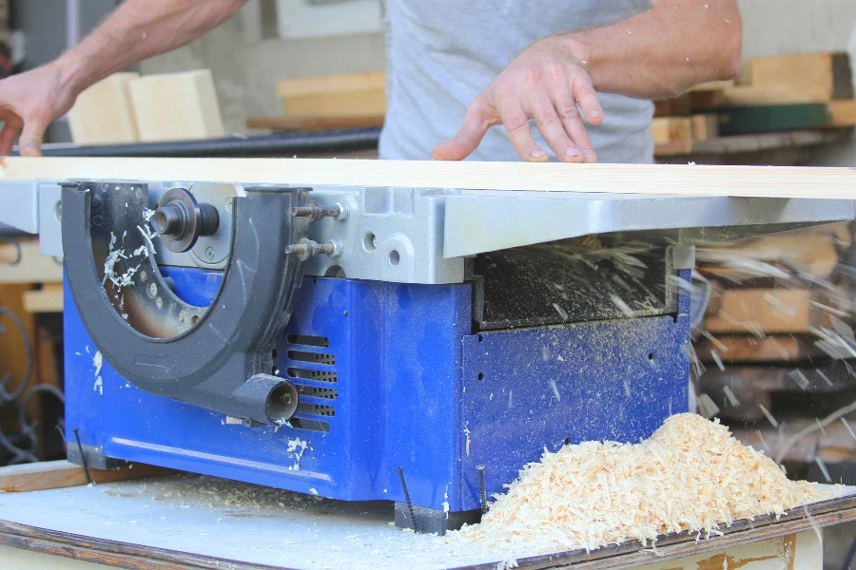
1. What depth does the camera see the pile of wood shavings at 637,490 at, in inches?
54.2 in
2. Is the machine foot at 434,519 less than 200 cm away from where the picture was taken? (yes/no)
yes
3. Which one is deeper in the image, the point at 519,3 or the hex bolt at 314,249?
the point at 519,3
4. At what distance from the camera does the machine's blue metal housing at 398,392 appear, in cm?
142.4 cm
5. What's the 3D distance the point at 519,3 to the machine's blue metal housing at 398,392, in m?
0.677 m
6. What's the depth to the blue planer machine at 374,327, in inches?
56.2 in
